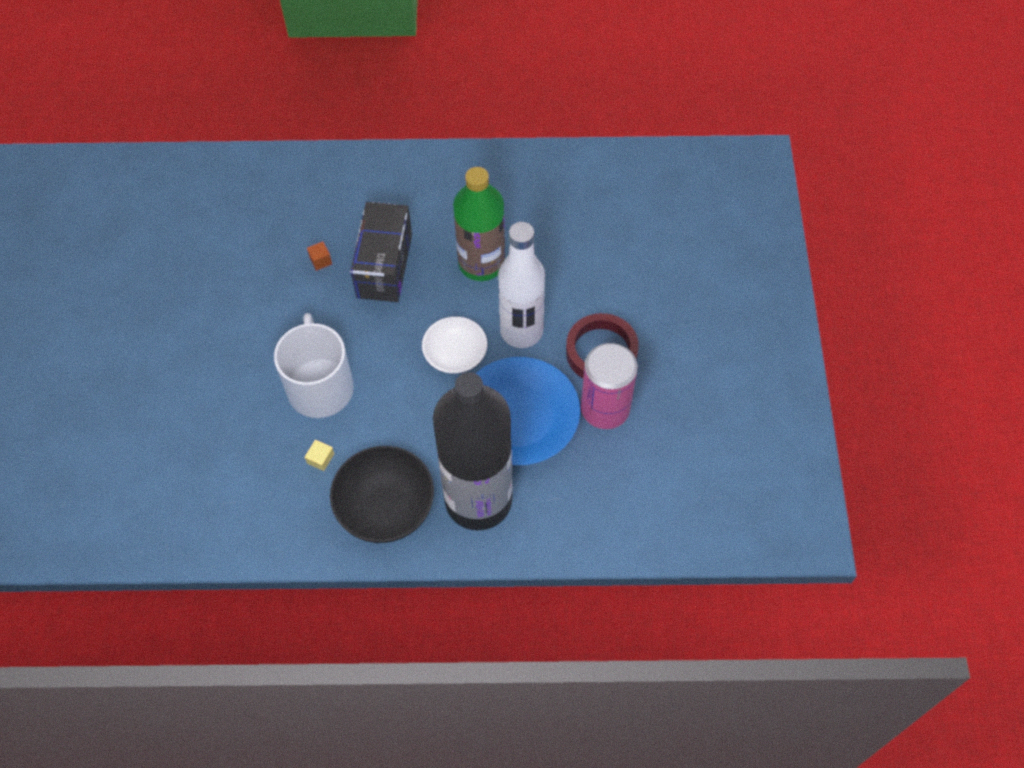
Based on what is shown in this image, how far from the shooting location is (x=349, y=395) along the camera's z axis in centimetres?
160.6

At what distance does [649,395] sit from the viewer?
161.3 cm

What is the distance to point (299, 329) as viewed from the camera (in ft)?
5.126

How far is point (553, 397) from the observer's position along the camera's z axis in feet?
5.263

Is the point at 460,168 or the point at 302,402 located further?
the point at 460,168

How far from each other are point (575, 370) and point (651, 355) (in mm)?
110

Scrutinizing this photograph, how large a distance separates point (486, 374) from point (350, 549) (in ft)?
0.976

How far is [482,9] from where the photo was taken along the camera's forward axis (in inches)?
116.64

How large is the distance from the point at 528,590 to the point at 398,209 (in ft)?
2.861

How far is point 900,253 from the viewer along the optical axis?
2.603 m

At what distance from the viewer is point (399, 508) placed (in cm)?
153.3

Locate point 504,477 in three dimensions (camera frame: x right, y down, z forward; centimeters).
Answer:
(-0.9, 11.1, 141.9)

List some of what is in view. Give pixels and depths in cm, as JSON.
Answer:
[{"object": "bowl", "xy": [382, 494], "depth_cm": 154.3}, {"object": "plate", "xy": [534, 406], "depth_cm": 160.2}]

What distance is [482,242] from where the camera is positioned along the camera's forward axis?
1620mm

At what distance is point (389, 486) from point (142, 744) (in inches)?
16.77

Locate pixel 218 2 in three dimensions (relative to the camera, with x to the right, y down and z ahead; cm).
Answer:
(-73.5, -95.5, 298.2)

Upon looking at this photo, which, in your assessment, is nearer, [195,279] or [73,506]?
[73,506]

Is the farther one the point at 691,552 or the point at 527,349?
the point at 527,349
